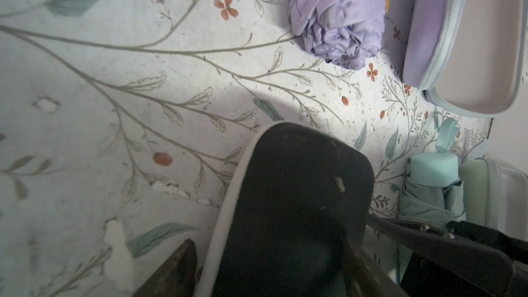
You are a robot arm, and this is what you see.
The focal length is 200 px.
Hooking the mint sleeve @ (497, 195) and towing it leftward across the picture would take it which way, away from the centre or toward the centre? Toward the centre
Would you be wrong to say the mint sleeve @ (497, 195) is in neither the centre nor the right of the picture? Yes
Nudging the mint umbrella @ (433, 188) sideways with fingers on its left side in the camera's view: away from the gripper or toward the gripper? Away from the gripper
